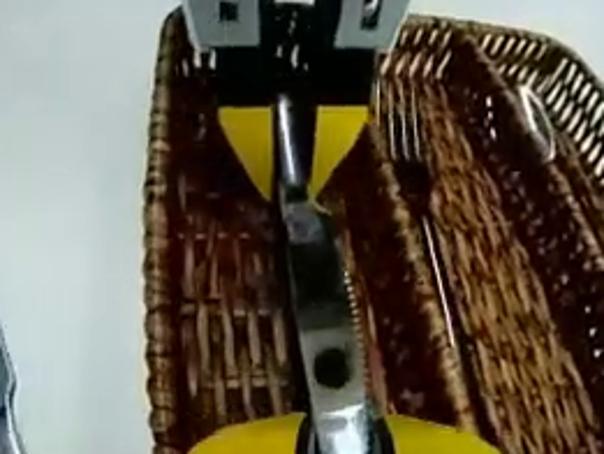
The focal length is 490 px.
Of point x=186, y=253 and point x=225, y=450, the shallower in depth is point x=225, y=450.
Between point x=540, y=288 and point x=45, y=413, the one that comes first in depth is point x=45, y=413.
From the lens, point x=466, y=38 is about 10.0 inches away.
